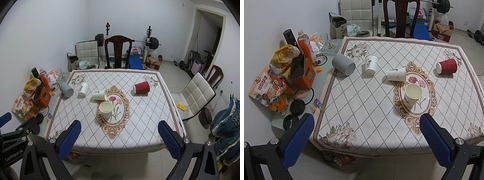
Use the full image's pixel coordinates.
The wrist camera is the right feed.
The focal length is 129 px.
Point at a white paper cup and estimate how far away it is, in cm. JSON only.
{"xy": [396, 74], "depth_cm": 59.4}
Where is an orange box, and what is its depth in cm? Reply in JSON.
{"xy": [303, 72], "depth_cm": 53.5}
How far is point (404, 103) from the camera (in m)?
0.536
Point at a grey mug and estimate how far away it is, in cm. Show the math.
Position in the image: (343, 65)
Endpoints: (334, 56), (353, 72)
Size in pixels = √((353 - 334)² + (72 - 56)²) = 25 px
Physical size ≈ 13.2 cm
Depth = focal length · physical size / size in pixels = 129 · 13.2 / 25 = 68.1 cm
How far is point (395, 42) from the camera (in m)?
0.852
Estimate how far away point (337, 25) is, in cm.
119.8
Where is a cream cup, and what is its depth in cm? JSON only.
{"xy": [412, 94], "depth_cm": 48.4}
